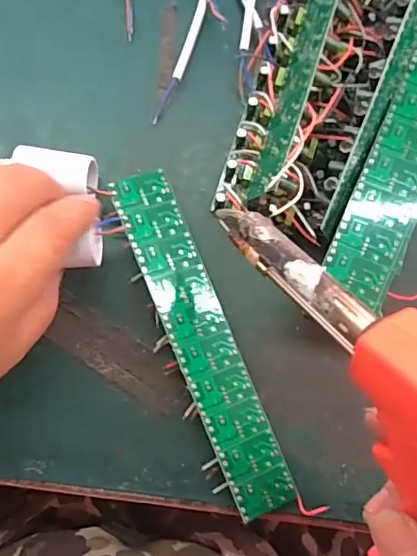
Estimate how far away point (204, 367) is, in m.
0.291
